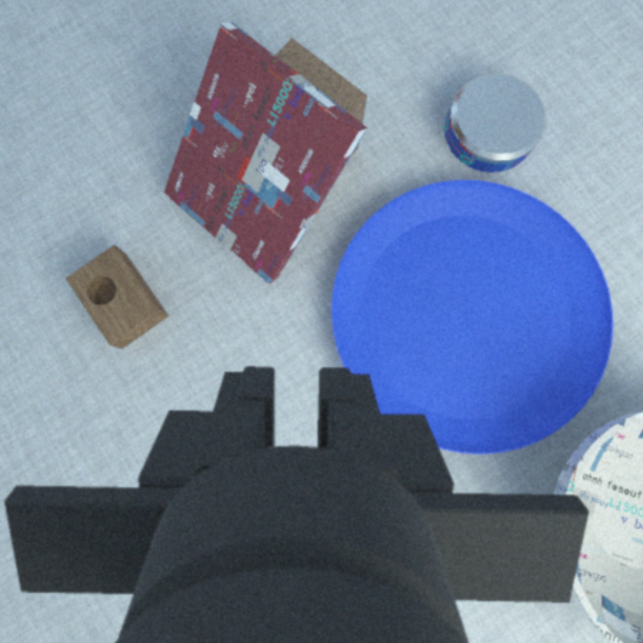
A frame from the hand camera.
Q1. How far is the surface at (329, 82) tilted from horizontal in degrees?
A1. 0°

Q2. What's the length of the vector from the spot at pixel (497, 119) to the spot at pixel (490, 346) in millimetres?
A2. 203 mm

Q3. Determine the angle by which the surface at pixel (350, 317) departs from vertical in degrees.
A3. 62°

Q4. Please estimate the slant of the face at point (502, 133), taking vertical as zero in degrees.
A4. 90°

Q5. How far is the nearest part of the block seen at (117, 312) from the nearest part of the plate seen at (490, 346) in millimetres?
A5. 148 mm

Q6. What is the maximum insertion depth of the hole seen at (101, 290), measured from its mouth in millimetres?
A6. 19 mm

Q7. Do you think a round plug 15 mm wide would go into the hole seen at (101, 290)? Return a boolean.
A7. true

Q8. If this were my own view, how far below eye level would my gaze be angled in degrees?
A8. 81°

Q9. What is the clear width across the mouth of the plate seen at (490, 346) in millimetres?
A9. 238 mm

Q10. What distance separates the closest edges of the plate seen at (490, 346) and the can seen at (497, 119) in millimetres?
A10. 16 mm

